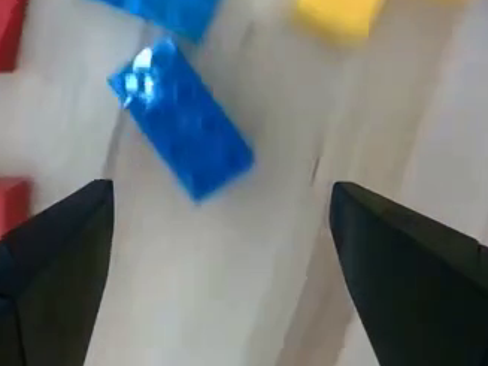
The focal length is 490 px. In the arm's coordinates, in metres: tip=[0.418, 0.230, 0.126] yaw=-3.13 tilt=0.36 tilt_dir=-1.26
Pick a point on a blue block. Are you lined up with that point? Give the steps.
Blue block: at (185, 123)
Going straight down, the gripper lands at: (231, 163)
Error right in the image ~ -0.019 m
Error up in the image ~ 0.017 m
Image right, in the arm's axes = (cos(yaw), sin(yaw)) = (cos(-3.13), sin(-3.13)) = (-1.000, -0.012)
Image up, in the arm's axes = (-sin(yaw), cos(yaw)) = (0.012, -1.000)
Move = error right * image right + error up * image up = -0.019 * (-1.000, -0.012) + 0.017 * (0.012, -1.000) = (0.019, -0.017) m
Goal = tip + move = (0.418, 0.230) + (0.019, -0.017) = (0.437, 0.213) m
Length of the move = sqrt(0.019**2 + (-0.017)**2) = 0.025 m
Lined up (within 0.02 m)? 0.025 >= 0.02, so no
